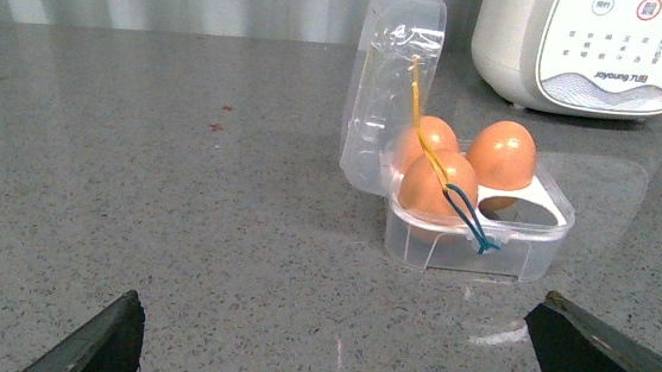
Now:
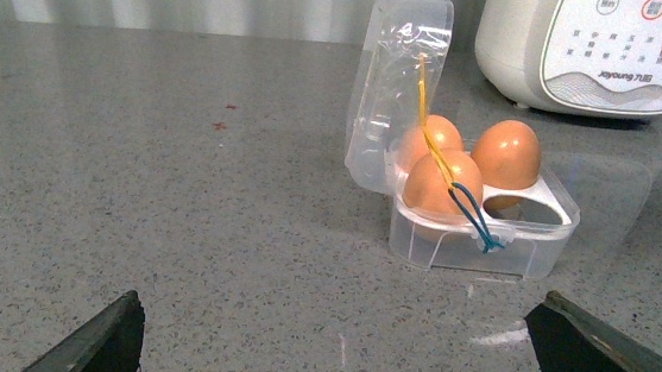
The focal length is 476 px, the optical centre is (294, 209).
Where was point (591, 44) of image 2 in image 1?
[586, 45]
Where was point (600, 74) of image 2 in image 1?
[596, 74]
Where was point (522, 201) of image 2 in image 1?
[517, 202]
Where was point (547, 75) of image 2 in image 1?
[543, 76]
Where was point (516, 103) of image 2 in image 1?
[512, 104]
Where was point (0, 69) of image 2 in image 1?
out of view
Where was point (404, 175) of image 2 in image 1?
[399, 176]
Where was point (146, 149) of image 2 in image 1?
[142, 150]
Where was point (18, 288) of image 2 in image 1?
[13, 290]
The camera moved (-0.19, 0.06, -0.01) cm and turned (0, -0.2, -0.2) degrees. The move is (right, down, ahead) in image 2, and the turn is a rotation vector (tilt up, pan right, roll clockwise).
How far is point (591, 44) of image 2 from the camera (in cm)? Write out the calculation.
Same point in image 1: (586, 45)
Lens distortion: small
Corrected for the turn = (586, 45) rotated by (0, 0.2, 0.2) degrees = (589, 46)
Disparity in x = 589 - 591 = -2 px, too small to triangulate
Depth ~ 42.3 cm
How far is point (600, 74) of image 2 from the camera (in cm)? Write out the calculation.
Same point in image 1: (596, 74)
Lens distortion: small
Corrected for the turn = (596, 74) rotated by (0, 0.2, 0.2) degrees = (599, 75)
Disparity in x = 599 - 600 = -1 px, too small to triangulate
Depth ~ 43.3 cm
